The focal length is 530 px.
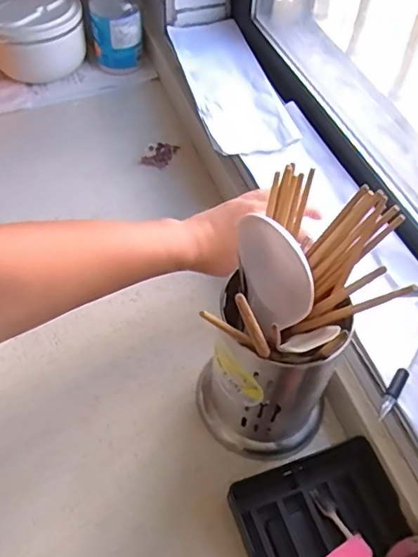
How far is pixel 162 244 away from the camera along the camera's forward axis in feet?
1.422

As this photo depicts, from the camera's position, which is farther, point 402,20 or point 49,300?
point 402,20

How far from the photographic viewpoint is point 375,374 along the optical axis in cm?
45.7

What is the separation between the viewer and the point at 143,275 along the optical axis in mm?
436

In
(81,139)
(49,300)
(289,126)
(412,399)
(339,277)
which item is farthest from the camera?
(81,139)

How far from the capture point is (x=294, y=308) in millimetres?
378

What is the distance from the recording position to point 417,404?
43.7cm

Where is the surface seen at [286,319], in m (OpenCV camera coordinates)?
(0.056, 0.029, 0.386)

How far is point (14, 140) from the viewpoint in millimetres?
803

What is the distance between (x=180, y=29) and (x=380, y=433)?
63.2 centimetres

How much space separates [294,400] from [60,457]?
0.737ft

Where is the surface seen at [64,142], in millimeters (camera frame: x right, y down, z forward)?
(-231, -216, 833)

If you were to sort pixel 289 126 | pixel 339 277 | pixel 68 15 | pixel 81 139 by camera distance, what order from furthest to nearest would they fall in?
1. pixel 81 139
2. pixel 68 15
3. pixel 289 126
4. pixel 339 277

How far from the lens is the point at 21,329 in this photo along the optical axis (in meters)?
0.360

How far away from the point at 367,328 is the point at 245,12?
53.7cm

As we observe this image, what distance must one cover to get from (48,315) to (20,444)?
0.185 metres

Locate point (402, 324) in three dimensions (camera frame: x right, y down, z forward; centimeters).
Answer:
(17.3, 4.1, 48.1)

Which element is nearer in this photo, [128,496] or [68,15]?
[128,496]

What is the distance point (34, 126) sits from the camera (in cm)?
80.3

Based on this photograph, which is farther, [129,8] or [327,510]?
[129,8]

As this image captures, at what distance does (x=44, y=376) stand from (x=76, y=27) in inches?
20.65

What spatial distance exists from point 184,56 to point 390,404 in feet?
1.839

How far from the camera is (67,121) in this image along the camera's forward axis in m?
0.813
